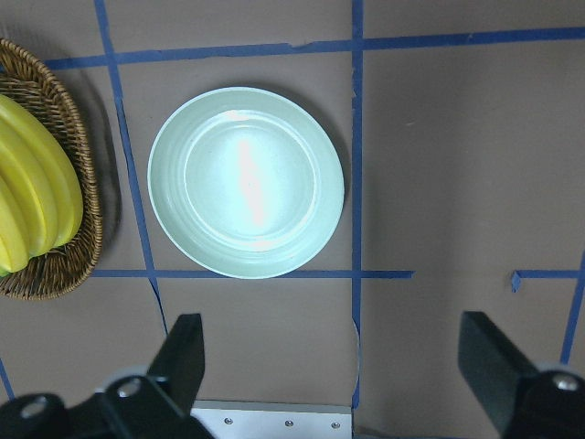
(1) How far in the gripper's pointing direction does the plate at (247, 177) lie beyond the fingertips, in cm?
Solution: ~28.7 centimetres.
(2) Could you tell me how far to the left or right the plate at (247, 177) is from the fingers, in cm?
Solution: 7.1 centimetres left.
